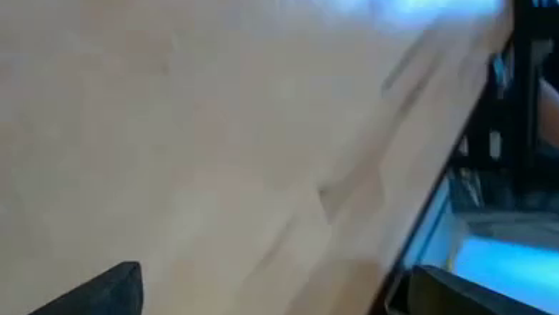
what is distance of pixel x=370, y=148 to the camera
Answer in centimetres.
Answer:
30.6 centimetres
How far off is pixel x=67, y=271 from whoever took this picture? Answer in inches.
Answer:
5.3 inches
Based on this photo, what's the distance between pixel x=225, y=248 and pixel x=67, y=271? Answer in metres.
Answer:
0.075 metres
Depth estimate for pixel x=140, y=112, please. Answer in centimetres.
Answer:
15.3 centimetres
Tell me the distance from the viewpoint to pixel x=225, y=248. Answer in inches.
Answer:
7.7 inches
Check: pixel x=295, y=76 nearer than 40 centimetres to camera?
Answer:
Yes
